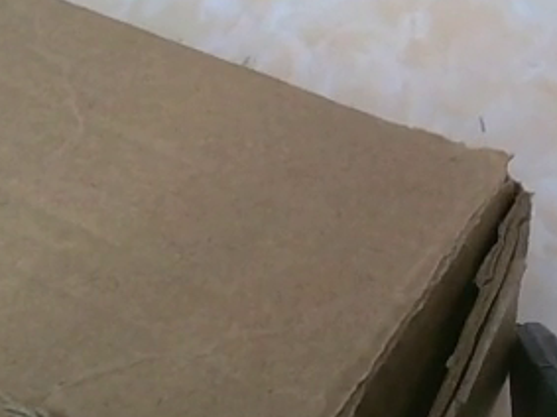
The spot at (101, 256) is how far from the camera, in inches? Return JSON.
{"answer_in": 4.0}

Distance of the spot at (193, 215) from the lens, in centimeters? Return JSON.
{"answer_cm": 10.4}

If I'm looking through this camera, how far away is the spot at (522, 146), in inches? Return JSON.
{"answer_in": 11.2}

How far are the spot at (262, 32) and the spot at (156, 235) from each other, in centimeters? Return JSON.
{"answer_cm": 25.3}

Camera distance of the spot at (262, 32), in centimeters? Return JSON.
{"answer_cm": 34.2}

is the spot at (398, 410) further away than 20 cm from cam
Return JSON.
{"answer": false}

